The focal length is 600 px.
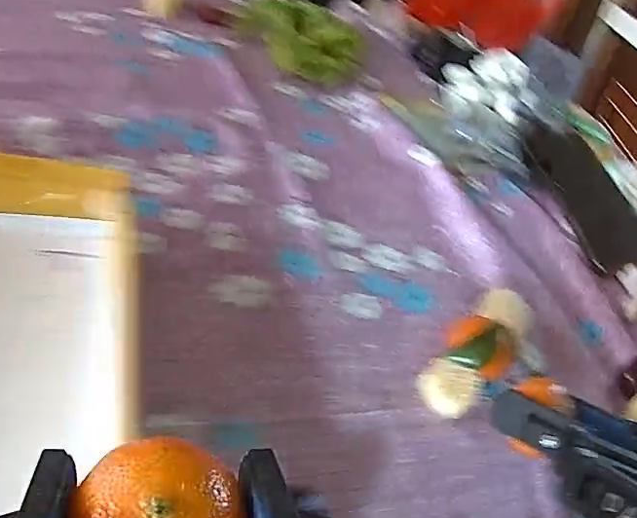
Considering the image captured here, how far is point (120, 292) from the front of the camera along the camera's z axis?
224 mm

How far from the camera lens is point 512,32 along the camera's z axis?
4.067 ft

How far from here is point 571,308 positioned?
0.41 meters

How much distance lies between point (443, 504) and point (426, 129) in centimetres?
34.4

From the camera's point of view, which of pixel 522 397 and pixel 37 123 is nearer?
pixel 522 397

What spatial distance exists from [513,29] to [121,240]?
123.2cm

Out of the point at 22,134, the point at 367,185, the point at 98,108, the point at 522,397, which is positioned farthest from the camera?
the point at 367,185

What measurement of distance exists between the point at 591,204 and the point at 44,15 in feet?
1.74

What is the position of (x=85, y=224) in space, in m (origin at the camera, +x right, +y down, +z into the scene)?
(-0.118, -0.019, 0.289)

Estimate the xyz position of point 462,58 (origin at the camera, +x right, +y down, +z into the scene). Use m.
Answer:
(0.168, -0.219, 0.630)

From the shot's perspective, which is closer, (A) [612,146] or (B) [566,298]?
(B) [566,298]

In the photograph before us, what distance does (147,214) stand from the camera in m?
0.33

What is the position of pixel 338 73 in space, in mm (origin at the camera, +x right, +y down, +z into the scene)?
(24, -169, 536)

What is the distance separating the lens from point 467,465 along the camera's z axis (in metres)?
0.28

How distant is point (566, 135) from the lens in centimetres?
55.5

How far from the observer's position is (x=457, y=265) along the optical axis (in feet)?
1.30

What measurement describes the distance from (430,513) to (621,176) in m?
0.42

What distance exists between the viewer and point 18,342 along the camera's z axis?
9.15 inches

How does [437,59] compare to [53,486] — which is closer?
[53,486]

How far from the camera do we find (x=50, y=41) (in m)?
0.45

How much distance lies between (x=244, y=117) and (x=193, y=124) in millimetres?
50

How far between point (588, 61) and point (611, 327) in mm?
1361

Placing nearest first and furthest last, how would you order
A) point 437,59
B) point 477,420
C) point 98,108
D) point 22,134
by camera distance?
point 477,420 → point 22,134 → point 98,108 → point 437,59
